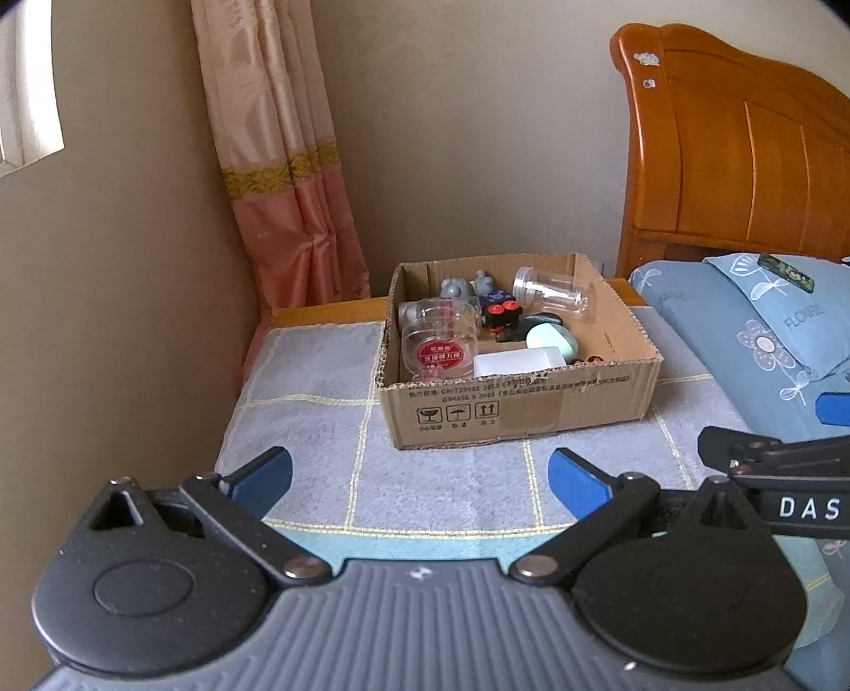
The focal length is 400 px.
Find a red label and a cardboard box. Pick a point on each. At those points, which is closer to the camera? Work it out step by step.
Red label: at (447, 353), depth ≈ 37.5 cm
Cardboard box: at (583, 394), depth ≈ 31.9 cm
Depths: 31.9 < 37.5
Answer: cardboard box
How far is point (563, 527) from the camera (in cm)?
27.8
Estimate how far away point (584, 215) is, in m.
0.98
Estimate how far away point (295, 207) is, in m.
0.69
